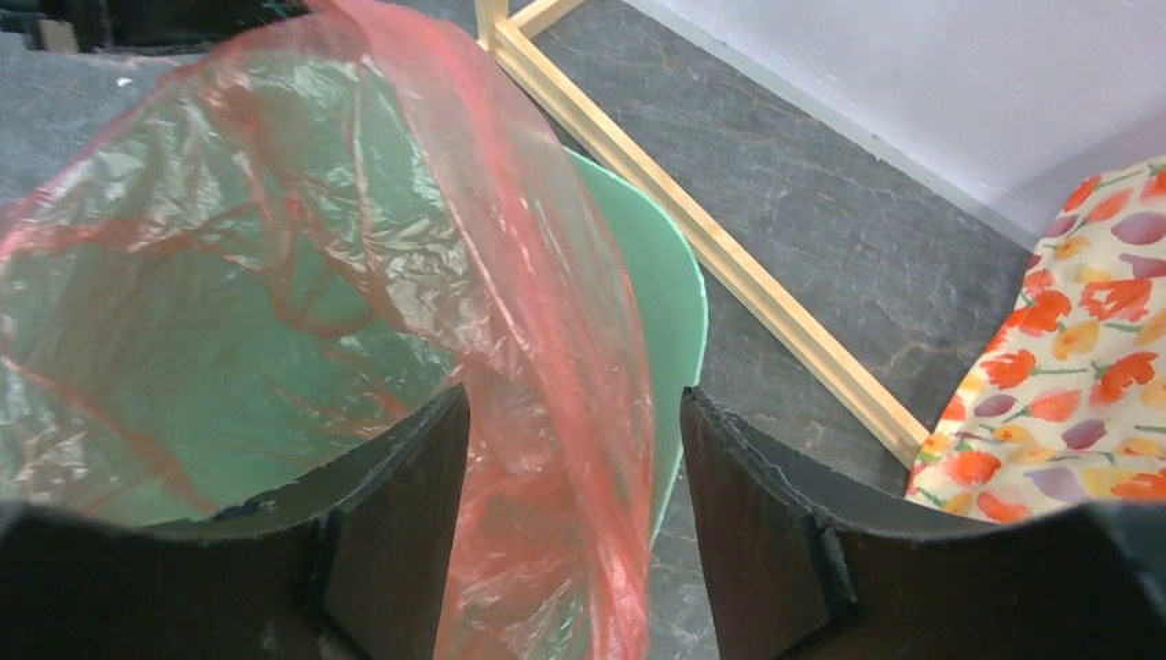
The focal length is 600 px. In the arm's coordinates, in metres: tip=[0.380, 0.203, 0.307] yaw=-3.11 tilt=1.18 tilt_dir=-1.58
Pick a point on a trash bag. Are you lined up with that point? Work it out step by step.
Trash bag: pixel (318, 246)
Going straight down, the gripper lands at: (538, 470)
Gap right in the image: about -0.087 m
Gap up in the image: about 0.063 m
Image right, in the arm's axes = (cos(yaw), sin(yaw)) = (cos(-3.11), sin(-3.11)) = (-1.000, -0.032)
Image up, in the arm's axes = (-sin(yaw), cos(yaw)) = (0.032, -1.000)
Move = gap right * image right + gap up * image up = -0.087 * (-1.000, -0.032) + 0.063 * (0.032, -1.000) = (0.089, -0.060) m
Goal = tip + move = (0.380, 0.203) + (0.089, -0.060) = (0.469, 0.143) m
Length of the move = sqrt(0.089^2 + (-0.060)^2) = 0.107 m
Lined up (within 0.02 m)? 0.107 >= 0.02, so no
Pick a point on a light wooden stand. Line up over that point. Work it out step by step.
Light wooden stand: pixel (508, 30)
Going straight down, the gripper lands at: (538, 470)
Gap right in the image: about -0.033 m
Gap up in the image: about 0.333 m
Image right, in the arm's axes = (cos(yaw), sin(yaw)) = (cos(-3.11), sin(-3.11)) = (-1.000, -0.032)
Image up, in the arm's axes = (-sin(yaw), cos(yaw)) = (0.032, -1.000)
Move = gap right * image right + gap up * image up = -0.033 * (-1.000, -0.032) + 0.333 * (0.032, -1.000) = (0.044, -0.332) m
Goal = tip + move = (0.380, 0.203) + (0.044, -0.332) = (0.424, -0.129) m
Length of the move = sqrt(0.044^2 + (-0.332)^2) = 0.335 m
Lined up already (within 0.02 m)? 0.335 >= 0.02, so no
